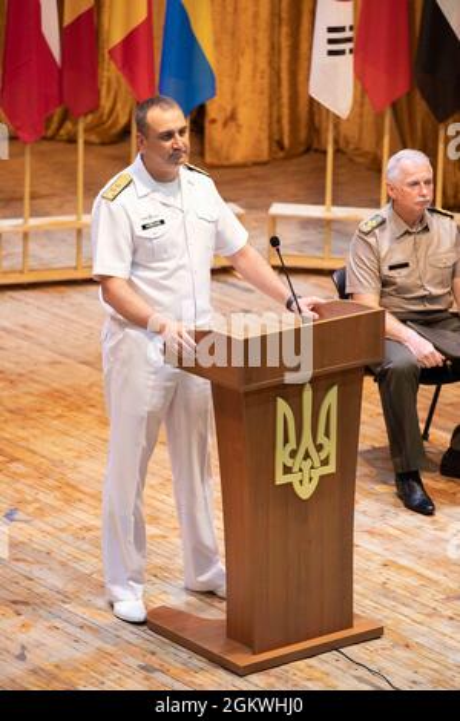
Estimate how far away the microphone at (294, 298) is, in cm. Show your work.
Opposite edges: (273, 235), (300, 315)
True size across the line of sight ≈ 21.5 cm
Size in pixels = √((300 - 273)² + (315 - 235)²) = 84 px
Focal length ≈ 2620 px
Distance from the camera = focal length × true size / size in pixels = 2620 × 21.5 / 84 = 670.6 cm
